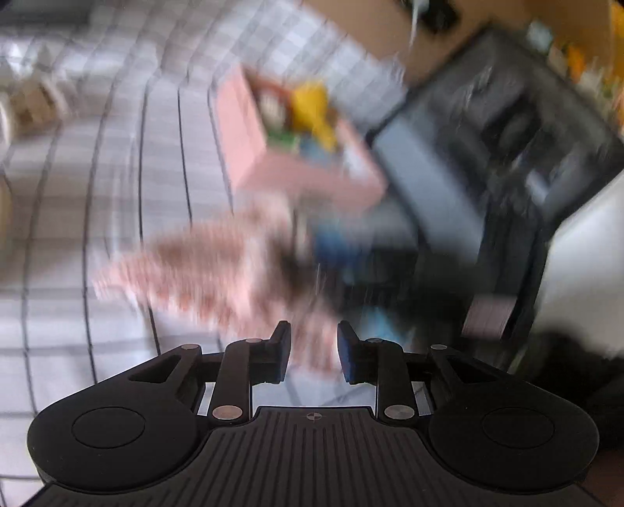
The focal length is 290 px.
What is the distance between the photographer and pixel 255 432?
2.12 inches

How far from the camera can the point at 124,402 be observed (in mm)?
55

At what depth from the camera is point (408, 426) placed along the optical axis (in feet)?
0.186

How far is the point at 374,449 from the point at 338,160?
37.3 centimetres

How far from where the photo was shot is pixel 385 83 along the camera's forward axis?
1.453 ft

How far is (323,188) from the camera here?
323mm

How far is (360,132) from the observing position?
0.543m

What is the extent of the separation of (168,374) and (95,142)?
242 mm

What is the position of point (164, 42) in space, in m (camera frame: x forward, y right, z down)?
(0.246, -0.181, -0.260)

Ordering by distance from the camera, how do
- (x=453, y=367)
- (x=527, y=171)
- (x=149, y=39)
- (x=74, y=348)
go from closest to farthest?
(x=453, y=367) < (x=74, y=348) < (x=149, y=39) < (x=527, y=171)

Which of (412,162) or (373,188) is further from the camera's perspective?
(412,162)

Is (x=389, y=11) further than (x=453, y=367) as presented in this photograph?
Yes

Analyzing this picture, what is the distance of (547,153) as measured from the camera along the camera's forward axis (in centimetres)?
32.3

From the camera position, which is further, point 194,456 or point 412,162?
point 412,162

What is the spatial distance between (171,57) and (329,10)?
0.246 meters

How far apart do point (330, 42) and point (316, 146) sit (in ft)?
0.599

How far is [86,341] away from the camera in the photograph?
129 millimetres

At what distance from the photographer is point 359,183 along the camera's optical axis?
33.9 centimetres

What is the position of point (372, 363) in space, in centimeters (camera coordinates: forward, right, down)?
(10.1, 2.1, 3.8)

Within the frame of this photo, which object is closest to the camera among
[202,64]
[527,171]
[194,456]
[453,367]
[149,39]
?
[194,456]

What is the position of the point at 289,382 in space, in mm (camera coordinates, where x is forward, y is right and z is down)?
(208, -19, 94)

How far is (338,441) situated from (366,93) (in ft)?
1.717

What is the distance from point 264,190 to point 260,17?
26.1 cm
